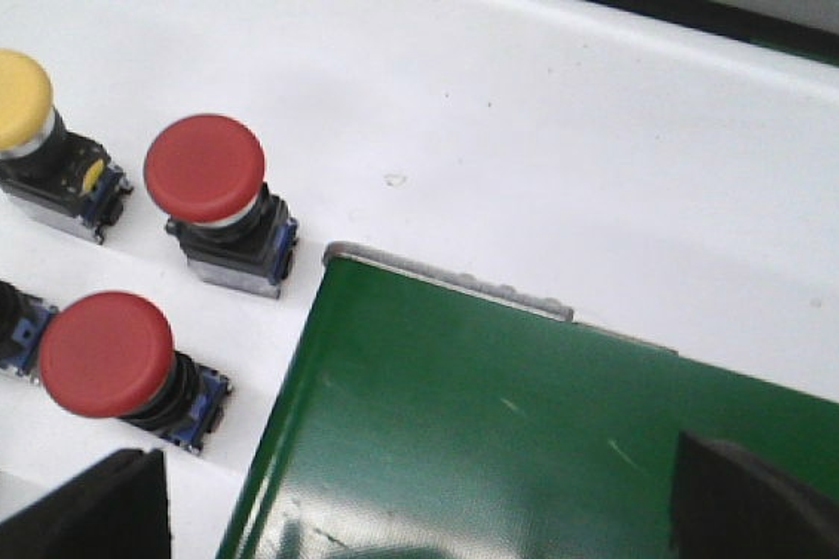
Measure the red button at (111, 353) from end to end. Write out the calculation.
Physical span ≈ 3.8 cm
Edges: (38, 360), (173, 348)
Span in pixels = √((173 - 38)² + (360 - 348)²) = 136 px
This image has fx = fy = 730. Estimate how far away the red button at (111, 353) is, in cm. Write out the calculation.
Depth = focal length × physical span / span in pixels = 730 × 3.8 / 136 = 20.4 cm
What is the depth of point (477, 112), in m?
0.33
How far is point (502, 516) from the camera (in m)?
0.21
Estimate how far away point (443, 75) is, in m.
0.34
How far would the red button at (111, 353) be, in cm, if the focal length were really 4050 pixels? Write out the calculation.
Depth = focal length × physical span / span in pixels = 4050 × 3.8 / 136 = 113.2 cm
